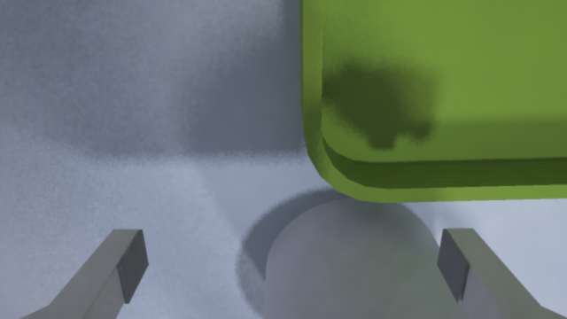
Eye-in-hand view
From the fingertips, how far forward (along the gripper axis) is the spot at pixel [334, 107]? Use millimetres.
about 62 mm
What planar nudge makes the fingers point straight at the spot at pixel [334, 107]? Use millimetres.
right 17 mm, then up 23 mm
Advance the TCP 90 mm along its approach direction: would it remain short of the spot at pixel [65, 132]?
nope
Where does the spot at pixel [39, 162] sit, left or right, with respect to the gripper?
left
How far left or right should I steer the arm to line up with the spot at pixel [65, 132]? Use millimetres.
left 96 mm
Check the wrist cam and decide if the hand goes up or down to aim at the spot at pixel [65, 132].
up
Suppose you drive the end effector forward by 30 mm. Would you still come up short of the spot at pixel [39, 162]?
yep
